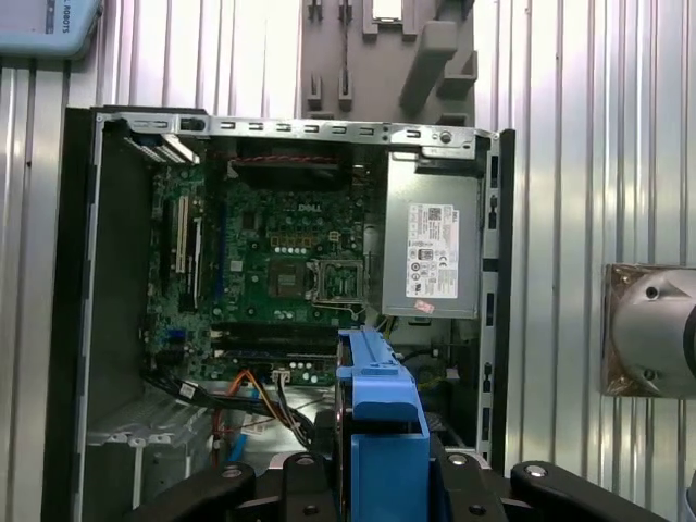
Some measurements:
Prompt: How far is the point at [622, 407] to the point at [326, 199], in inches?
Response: 17.2

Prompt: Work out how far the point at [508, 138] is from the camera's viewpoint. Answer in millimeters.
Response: 348

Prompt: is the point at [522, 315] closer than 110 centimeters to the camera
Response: yep

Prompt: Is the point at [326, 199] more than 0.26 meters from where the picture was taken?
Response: yep

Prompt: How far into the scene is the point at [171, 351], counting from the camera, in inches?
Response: 18.9

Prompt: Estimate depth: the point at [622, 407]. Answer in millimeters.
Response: 518

